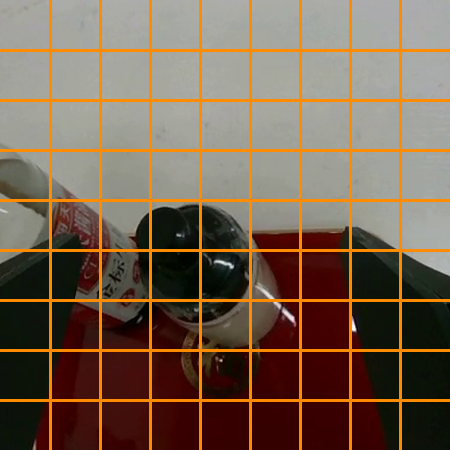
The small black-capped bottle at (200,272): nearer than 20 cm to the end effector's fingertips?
Yep
